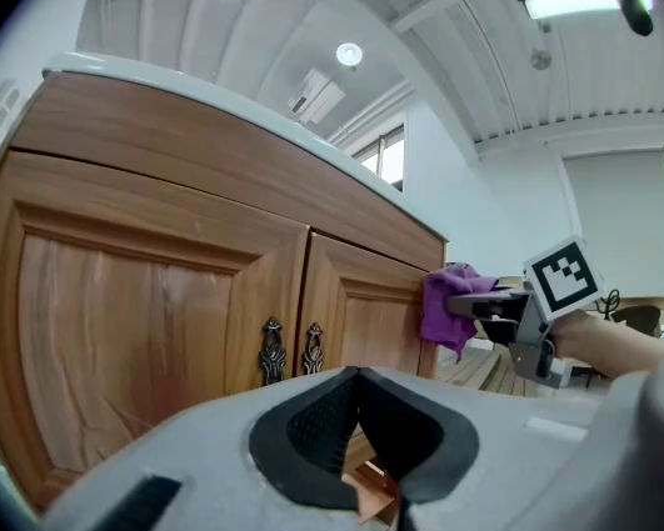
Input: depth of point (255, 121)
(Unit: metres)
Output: 0.138 metres.
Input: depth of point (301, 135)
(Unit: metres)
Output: 0.164 metres.
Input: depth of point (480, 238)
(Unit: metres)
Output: 1.898 metres.
